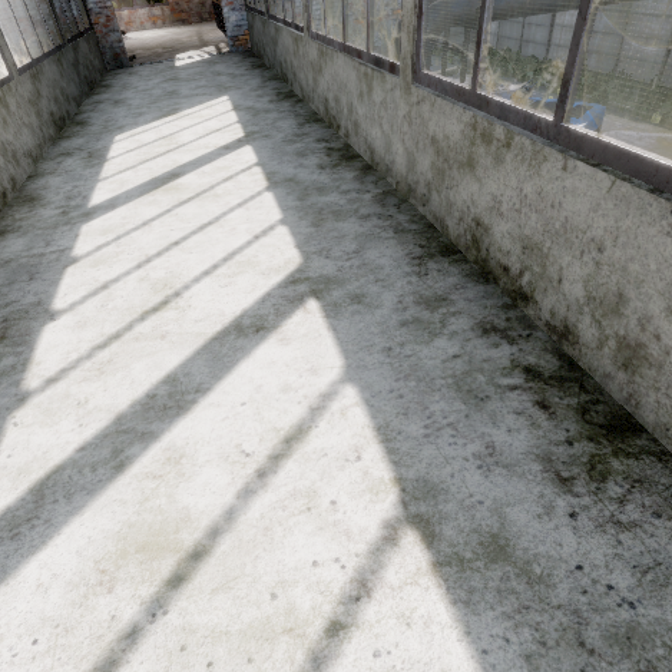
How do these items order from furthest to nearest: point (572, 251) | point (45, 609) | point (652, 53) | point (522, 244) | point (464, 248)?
point (652, 53)
point (464, 248)
point (522, 244)
point (572, 251)
point (45, 609)

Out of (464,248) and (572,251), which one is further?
(464,248)

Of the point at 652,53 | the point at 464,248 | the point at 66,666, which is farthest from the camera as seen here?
the point at 652,53

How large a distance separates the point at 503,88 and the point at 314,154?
25345mm

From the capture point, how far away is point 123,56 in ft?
34.2

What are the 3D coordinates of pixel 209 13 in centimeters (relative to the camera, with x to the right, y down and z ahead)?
(-524, -1325, 1866)

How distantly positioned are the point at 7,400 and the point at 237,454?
125 centimetres

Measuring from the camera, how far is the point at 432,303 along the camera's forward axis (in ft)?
8.45

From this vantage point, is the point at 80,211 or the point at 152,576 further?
the point at 80,211

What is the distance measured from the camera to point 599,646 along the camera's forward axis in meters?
1.30

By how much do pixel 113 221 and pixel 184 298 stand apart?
5.01ft

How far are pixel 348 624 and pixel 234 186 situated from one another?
12.1ft

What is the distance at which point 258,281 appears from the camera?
2850 mm

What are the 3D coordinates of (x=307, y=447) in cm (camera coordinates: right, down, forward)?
(-12, 45, 185)

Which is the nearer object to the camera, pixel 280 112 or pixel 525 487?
pixel 525 487

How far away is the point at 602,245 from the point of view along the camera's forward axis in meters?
1.88

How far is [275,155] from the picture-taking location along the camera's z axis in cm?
474

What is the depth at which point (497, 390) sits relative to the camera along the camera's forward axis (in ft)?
6.72

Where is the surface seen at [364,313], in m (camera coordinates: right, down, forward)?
(0.15, -0.13, 2.54)

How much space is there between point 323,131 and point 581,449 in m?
4.61

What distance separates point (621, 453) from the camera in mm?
1777

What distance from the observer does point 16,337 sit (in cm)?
253

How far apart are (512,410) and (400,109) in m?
2.49
